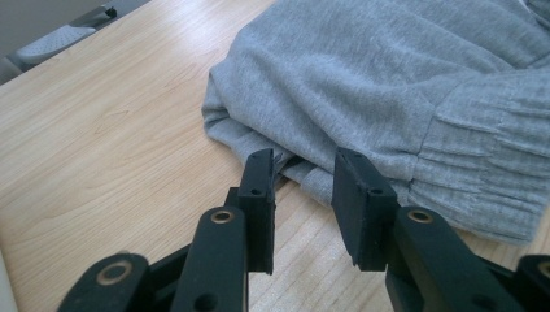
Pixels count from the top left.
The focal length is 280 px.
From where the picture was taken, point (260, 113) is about 17 centimeters away.
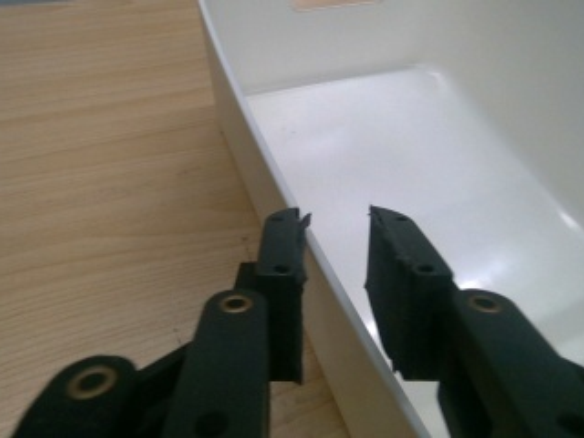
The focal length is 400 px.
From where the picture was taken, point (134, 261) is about 20 centimeters away.
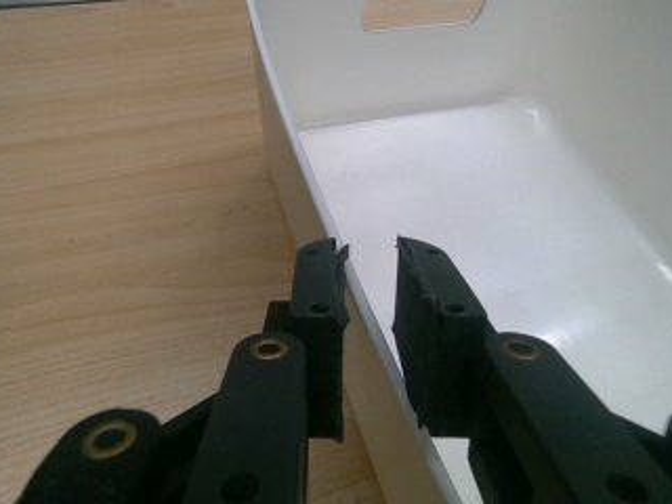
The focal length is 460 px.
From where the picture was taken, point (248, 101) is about 28 centimeters away.
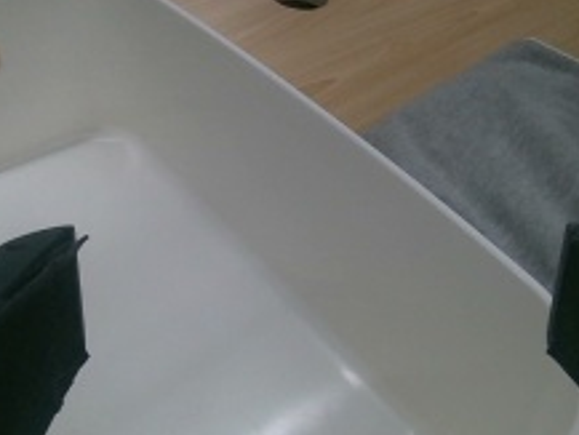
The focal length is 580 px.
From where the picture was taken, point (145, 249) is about 28 centimeters away.
